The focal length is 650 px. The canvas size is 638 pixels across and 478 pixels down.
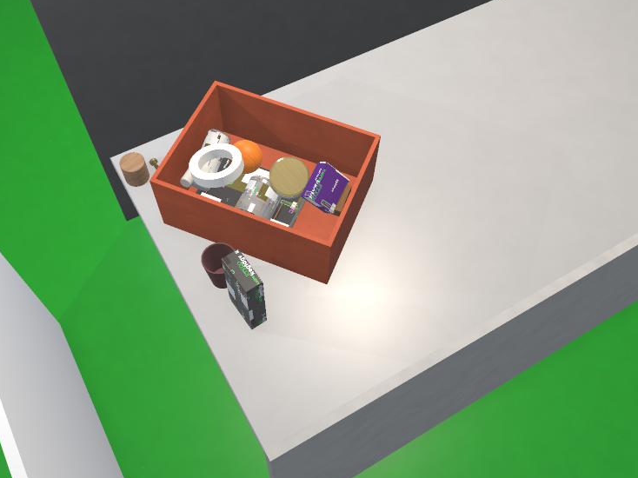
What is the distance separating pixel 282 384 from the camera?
1298 millimetres

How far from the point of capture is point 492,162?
5.212 feet

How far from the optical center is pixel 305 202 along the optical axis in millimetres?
1512

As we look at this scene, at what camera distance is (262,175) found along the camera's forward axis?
150.4cm

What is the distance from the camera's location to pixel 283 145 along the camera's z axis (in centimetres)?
155.7

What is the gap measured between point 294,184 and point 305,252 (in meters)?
0.14

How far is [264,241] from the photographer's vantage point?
1353mm

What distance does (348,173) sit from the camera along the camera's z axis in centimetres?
155.0

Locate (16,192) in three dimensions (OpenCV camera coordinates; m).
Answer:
(-1.071, -0.165, 2.293)

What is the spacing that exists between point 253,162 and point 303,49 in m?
0.72

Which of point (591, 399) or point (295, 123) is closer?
point (295, 123)

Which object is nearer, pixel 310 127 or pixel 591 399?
pixel 310 127

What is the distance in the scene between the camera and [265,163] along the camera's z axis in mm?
1562

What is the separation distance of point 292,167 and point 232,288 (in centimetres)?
28.1

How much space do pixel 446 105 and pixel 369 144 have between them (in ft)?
1.17

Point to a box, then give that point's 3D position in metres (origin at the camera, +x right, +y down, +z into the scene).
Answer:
(244,288), at (-0.137, 0.092, 1.196)

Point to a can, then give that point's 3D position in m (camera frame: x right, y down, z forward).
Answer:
[289,177], at (-0.063, -0.128, 1.350)

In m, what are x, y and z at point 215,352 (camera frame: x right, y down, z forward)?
(-0.211, 0.232, 1.327)

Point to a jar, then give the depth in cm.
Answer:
[259,198], 137.1 cm

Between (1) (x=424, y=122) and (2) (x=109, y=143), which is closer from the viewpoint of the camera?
(1) (x=424, y=122)
